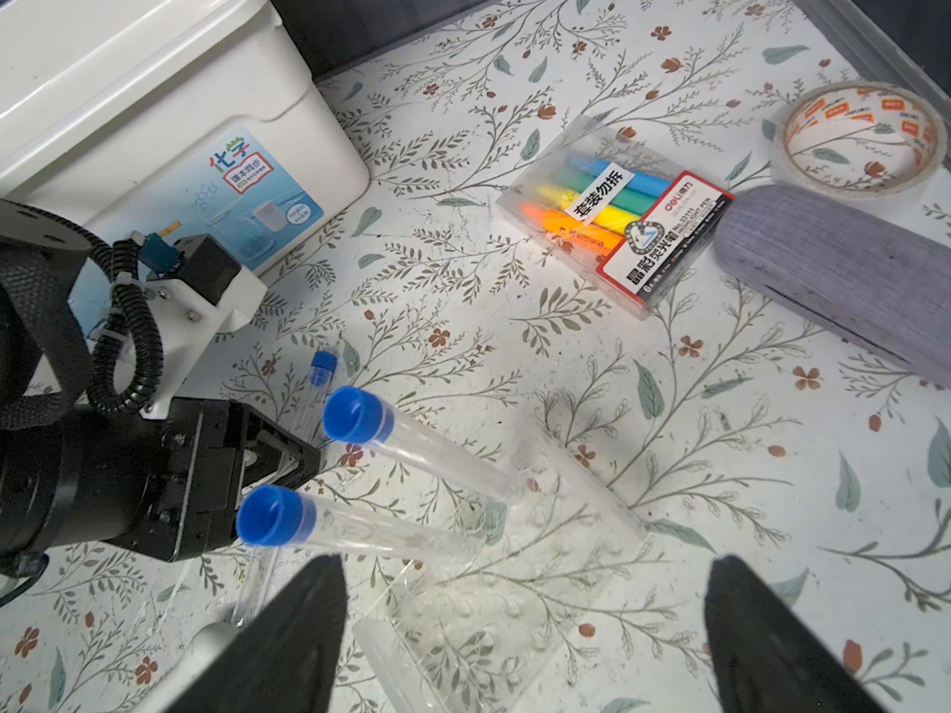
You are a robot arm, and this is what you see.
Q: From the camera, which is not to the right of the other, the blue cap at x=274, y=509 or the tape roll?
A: the blue cap
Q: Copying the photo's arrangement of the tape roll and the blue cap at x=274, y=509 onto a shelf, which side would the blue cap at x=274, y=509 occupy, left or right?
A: left
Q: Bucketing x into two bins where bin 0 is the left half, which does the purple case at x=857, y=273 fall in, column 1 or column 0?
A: column 1
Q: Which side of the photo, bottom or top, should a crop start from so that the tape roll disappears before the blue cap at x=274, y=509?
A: top
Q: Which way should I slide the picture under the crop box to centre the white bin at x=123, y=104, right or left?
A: right
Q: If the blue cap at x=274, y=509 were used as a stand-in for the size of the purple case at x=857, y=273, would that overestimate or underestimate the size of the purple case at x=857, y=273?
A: underestimate
